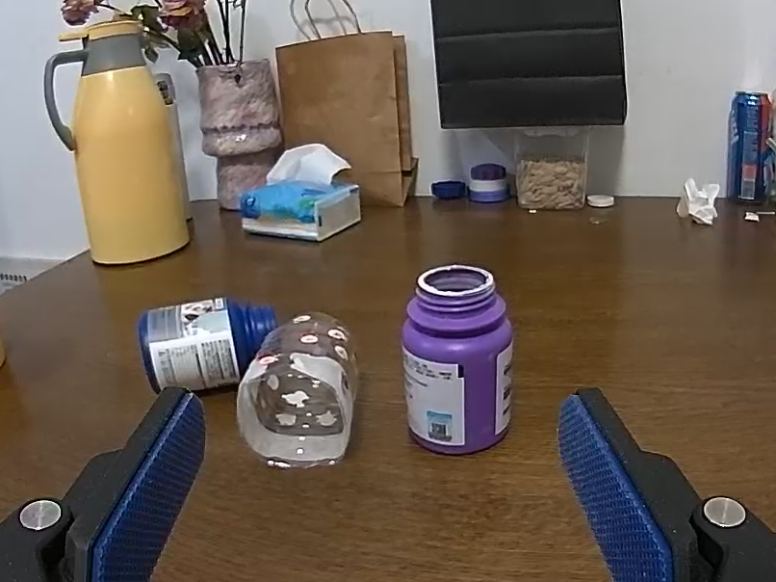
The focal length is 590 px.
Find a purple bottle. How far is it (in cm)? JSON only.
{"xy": [457, 335], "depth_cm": 30.4}
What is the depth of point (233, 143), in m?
0.893
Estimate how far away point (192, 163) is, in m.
1.042
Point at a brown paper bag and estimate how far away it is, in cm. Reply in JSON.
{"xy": [340, 83], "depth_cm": 87.6}
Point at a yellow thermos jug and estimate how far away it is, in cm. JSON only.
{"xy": [120, 131], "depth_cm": 66.5}
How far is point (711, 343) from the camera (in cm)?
40.5
